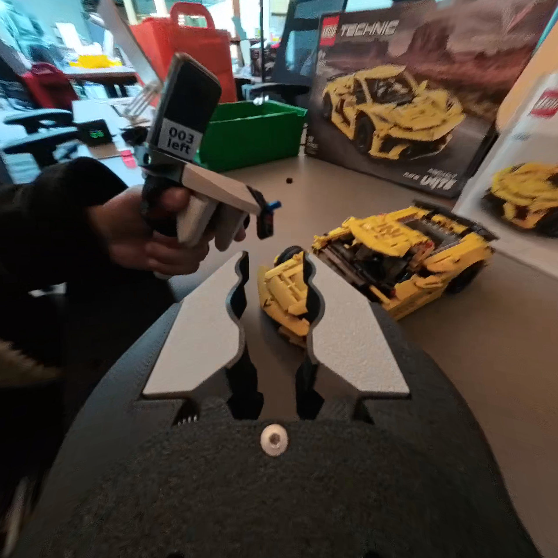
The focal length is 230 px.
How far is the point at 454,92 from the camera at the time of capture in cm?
38.7

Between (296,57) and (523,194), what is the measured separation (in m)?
1.304

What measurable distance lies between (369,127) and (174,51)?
77.0 centimetres

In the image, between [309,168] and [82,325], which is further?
[309,168]

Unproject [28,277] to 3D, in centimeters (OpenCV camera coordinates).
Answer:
(-25.6, -0.2, 24.0)

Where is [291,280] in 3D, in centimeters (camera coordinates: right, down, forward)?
(1.3, 0.1, 23.3)

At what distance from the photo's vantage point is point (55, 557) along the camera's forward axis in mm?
36

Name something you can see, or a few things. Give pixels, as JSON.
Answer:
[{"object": "yellow model car", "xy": [392, 259]}]

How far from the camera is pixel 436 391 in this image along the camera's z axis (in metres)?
0.063

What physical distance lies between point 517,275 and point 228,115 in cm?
74.3

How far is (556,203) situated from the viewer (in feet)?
0.942

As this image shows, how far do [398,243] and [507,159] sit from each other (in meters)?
0.241

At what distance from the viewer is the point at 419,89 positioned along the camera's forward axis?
0.417 meters

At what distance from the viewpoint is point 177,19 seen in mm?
789

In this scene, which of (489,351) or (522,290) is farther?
(522,290)

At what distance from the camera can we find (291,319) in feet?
0.675

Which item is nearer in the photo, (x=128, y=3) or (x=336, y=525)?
(x=336, y=525)

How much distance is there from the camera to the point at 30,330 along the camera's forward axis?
0.218 metres
